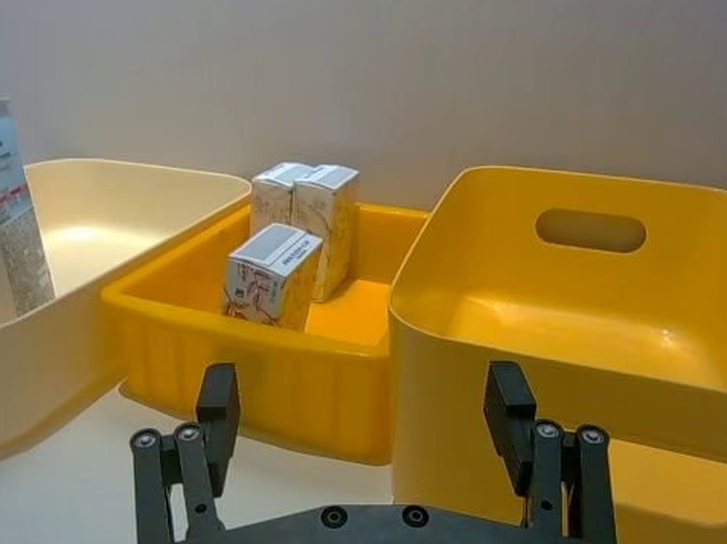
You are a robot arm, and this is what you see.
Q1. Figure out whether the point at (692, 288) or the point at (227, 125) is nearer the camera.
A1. the point at (692, 288)

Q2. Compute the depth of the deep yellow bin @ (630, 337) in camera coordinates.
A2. 478 mm

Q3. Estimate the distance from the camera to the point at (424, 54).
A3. 475 mm

